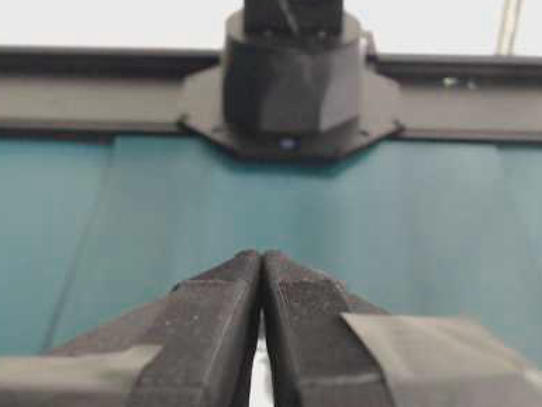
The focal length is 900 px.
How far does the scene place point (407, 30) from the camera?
5.132ft

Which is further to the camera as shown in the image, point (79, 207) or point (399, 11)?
point (399, 11)

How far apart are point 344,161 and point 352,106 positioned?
0.06 metres

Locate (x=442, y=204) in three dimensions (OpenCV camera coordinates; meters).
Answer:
(0.134, 0.001, 0.697)

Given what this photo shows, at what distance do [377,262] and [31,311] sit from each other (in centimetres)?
23.4

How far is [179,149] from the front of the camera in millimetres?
770

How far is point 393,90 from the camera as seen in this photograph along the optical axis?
0.86 metres

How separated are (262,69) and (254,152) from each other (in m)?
0.07

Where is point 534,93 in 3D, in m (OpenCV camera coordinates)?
(0.264, -0.110, 0.897)

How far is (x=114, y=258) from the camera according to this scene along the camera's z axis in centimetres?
62.0

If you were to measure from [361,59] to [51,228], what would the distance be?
307mm

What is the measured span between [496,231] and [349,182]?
127mm

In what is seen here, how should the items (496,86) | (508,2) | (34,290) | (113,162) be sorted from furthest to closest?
1. (508,2)
2. (496,86)
3. (113,162)
4. (34,290)

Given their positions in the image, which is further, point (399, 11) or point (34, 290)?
point (399, 11)

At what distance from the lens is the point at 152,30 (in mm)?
1525

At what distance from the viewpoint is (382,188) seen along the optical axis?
0.72 meters

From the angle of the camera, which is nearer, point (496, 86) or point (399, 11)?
point (496, 86)

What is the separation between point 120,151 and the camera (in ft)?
2.52

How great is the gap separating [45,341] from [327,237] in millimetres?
216

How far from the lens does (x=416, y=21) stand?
1556 millimetres

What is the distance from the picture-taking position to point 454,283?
1.974 ft

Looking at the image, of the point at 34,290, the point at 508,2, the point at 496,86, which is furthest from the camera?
the point at 508,2

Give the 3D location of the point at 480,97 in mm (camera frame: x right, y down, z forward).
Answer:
(207, -104, 886)
